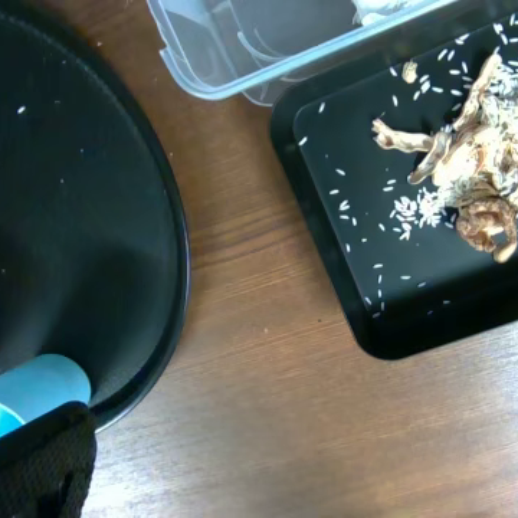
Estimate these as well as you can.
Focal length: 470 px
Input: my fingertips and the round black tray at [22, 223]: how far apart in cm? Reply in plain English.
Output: The round black tray at [22, 223] is located 34.2 centimetres from the end effector's fingertips.
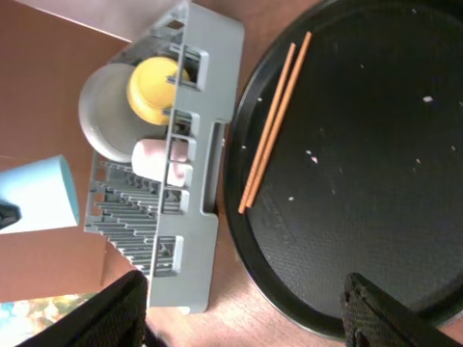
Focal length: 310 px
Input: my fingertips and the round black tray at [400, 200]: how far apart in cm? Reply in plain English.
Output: The round black tray at [400, 200] is located 23.5 centimetres from the end effector's fingertips.
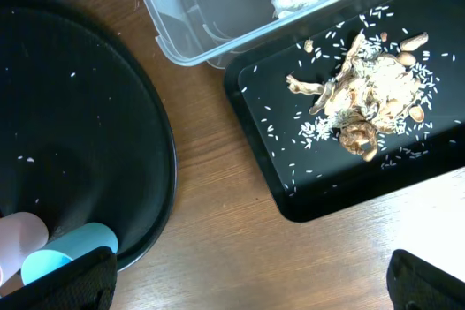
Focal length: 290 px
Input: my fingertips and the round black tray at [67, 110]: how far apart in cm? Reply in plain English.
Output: The round black tray at [67, 110] is located 34.4 centimetres from the end effector's fingertips.
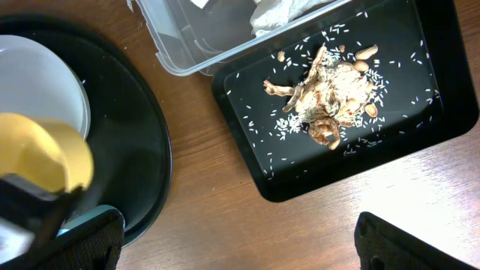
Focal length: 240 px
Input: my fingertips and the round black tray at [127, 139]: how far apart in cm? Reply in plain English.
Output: The round black tray at [127, 139] is located 30.6 centimetres from the end effector's fingertips.
